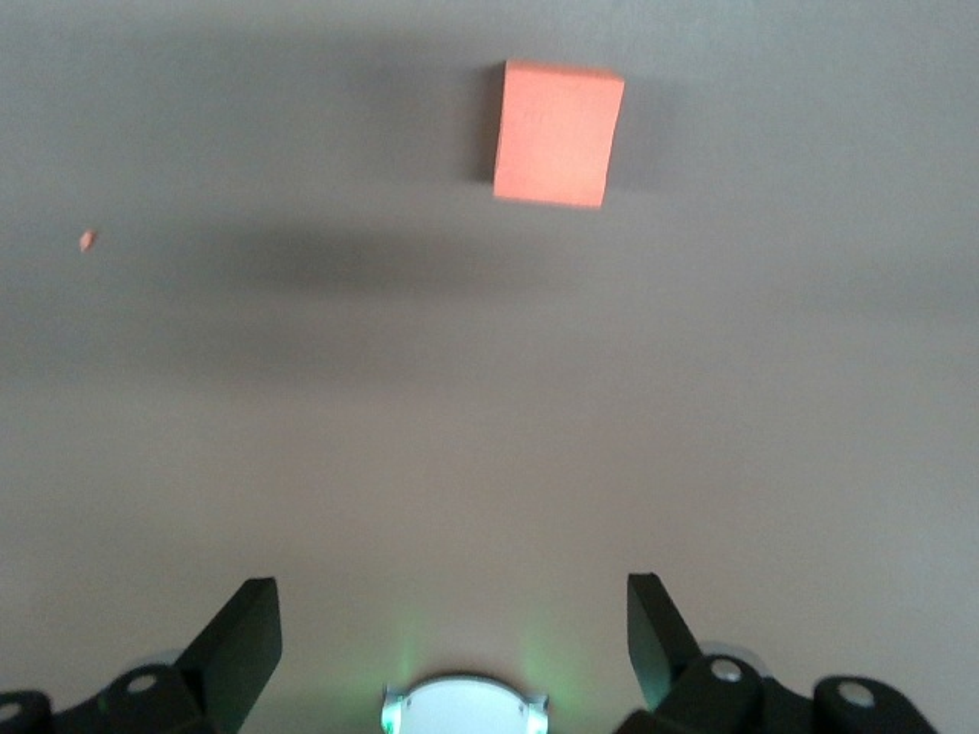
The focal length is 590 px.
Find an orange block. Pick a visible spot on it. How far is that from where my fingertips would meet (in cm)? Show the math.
Where the fingertips would meet: at (454, 584), depth ≈ 16.4 cm
Orange block: at (559, 107), depth ≈ 30.3 cm
Ahead = object depth - fingertip depth = 30.3 - 16.4 = 13.9 cm
Right of the fingertips ≈ 4.5 cm
Down from the fingertips ≈ -19.4 cm
Distance = sqrt(ahead^2 + right^2 + down^2) = sqrt(13.9^2 + 4.5^2 + (-19.4)^2) = 24.3 cm
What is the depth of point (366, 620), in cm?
61.3
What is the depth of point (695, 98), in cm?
34.7
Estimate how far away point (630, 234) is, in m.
0.391
